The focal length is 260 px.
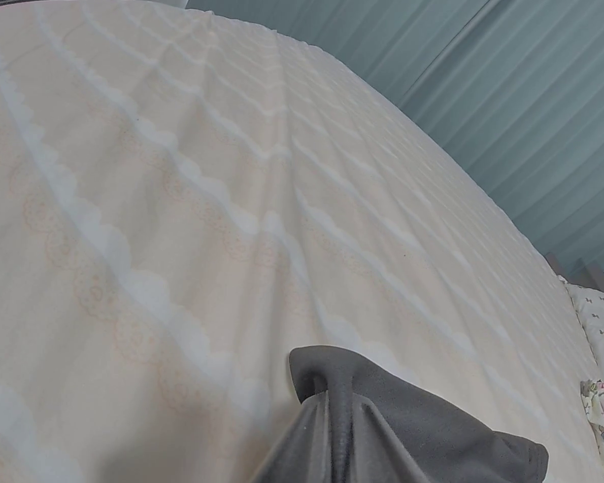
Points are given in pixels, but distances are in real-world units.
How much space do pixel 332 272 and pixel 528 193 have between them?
5.147 ft

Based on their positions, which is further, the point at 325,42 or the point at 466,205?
the point at 325,42

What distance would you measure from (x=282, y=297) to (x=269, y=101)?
0.264 metres

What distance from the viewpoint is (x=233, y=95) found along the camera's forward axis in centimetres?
27.4

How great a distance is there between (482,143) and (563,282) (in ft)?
2.791

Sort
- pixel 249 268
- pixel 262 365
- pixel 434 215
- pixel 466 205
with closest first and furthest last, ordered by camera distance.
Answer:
pixel 262 365 → pixel 249 268 → pixel 434 215 → pixel 466 205

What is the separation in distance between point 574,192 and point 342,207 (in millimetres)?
1647

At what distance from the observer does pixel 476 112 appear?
43.20 inches

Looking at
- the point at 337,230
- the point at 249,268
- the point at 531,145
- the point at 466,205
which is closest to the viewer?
the point at 249,268

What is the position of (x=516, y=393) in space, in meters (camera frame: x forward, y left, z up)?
(0.197, -0.227, -0.162)

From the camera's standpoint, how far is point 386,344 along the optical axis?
15.8cm

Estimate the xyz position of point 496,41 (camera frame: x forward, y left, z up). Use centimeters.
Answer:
(88.8, -89.0, 100.4)

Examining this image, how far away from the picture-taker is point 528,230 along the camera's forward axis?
1.214 meters

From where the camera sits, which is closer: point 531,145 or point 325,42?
point 531,145

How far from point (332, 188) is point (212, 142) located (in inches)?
4.49

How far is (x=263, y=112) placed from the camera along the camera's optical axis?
27.6cm

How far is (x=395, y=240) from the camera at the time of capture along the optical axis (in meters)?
0.251

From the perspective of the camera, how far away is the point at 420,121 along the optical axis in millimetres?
1256

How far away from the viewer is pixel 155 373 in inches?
3.50

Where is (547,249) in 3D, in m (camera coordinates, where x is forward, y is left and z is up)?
(1.199, -1.493, -0.021)

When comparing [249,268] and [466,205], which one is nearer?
[249,268]

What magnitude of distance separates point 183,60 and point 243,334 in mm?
330

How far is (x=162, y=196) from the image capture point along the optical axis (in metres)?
0.144
